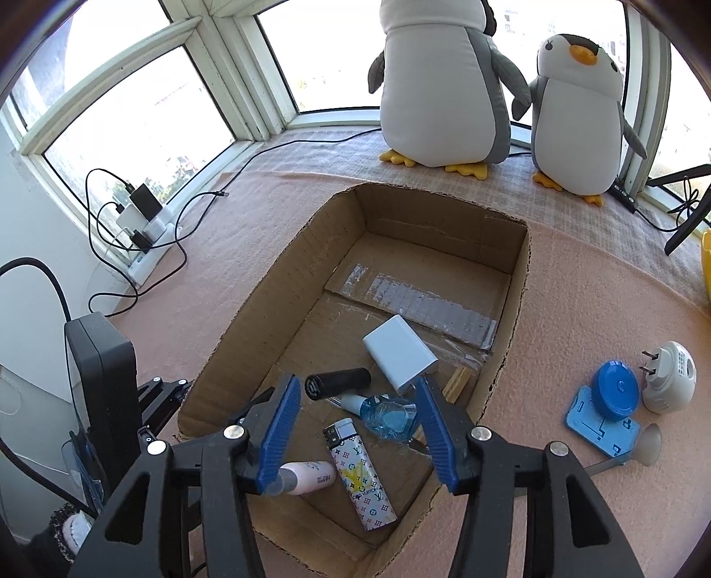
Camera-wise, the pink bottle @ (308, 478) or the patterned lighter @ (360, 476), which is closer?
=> pink bottle
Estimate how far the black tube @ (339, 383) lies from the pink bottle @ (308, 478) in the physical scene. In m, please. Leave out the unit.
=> 0.064
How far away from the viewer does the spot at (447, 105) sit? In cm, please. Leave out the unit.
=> 23.8
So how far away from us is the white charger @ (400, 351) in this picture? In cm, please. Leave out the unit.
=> 18.4
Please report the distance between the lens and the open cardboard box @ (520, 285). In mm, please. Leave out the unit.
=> 153
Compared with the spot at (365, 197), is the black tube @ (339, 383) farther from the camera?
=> no
